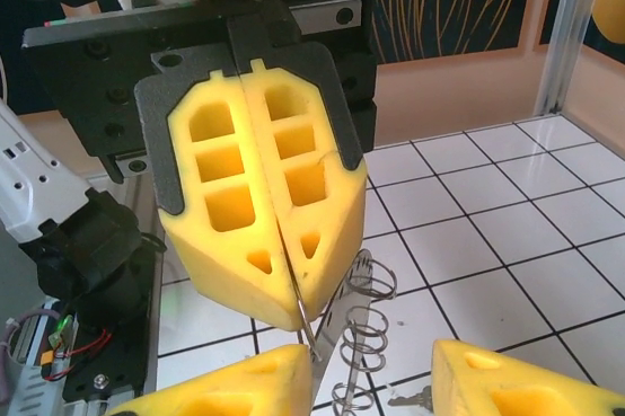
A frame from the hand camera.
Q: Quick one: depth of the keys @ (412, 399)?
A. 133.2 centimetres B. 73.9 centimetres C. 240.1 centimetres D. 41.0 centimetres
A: D. 41.0 centimetres
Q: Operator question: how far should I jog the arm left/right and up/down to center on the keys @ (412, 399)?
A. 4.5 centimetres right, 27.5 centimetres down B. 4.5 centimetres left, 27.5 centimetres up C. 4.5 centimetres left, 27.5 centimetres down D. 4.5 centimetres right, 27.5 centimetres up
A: A. 4.5 centimetres right, 27.5 centimetres down
